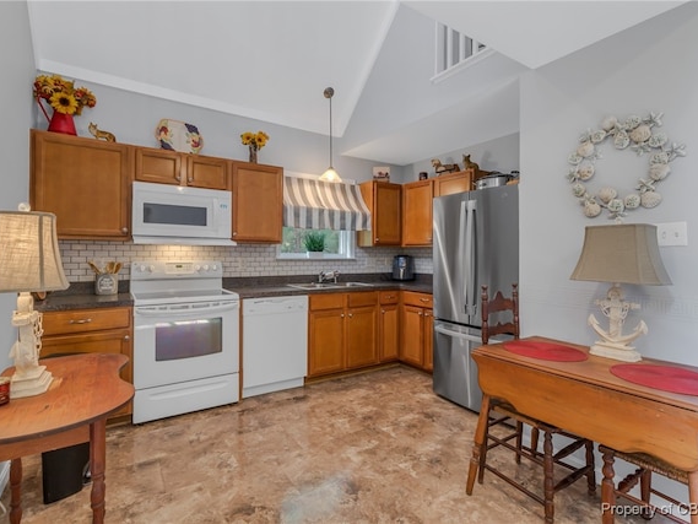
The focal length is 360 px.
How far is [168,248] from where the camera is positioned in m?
3.50

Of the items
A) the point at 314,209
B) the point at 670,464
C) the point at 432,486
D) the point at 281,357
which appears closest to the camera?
the point at 670,464

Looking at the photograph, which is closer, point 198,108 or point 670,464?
point 670,464

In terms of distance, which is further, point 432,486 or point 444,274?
point 444,274

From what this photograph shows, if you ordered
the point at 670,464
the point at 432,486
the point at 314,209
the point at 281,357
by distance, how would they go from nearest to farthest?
the point at 670,464 → the point at 432,486 → the point at 281,357 → the point at 314,209

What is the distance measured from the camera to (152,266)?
334 cm

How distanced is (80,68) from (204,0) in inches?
49.4

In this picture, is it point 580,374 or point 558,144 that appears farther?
point 558,144

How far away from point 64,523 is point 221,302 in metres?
1.69

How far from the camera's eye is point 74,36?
2.96m

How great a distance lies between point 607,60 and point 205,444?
357 cm

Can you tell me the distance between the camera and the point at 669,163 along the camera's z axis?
6.24ft

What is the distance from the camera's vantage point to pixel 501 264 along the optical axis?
2.88m

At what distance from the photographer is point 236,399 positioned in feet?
10.5

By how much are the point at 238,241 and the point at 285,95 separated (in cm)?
176

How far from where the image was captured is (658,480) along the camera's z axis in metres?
1.95

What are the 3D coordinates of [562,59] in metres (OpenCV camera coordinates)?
(1.39, -1.32, 2.35)

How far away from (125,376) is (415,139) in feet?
11.8

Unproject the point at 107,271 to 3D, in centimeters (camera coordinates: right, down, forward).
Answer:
(-212, 9, 308)

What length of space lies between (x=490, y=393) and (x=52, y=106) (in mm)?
3791

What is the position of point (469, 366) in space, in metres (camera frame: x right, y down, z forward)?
(1.05, 0.91, 3.15)

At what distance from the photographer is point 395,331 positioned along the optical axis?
4252 mm

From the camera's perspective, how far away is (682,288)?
1868 mm
